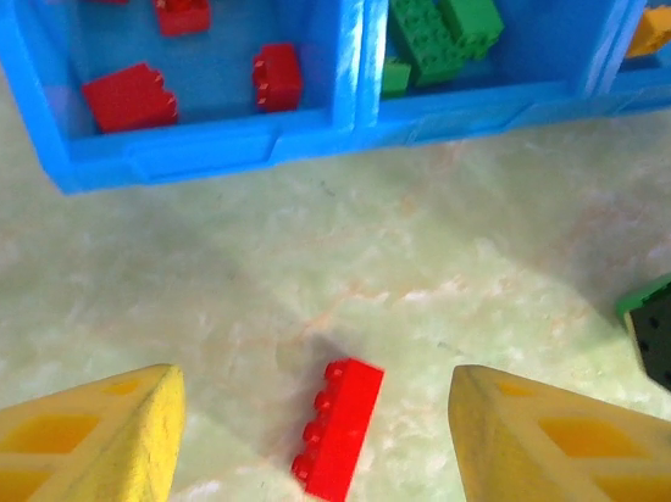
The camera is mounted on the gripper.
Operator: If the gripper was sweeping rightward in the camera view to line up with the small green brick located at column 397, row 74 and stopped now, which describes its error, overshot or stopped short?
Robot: stopped short
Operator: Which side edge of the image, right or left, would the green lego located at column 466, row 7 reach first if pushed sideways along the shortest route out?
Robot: right
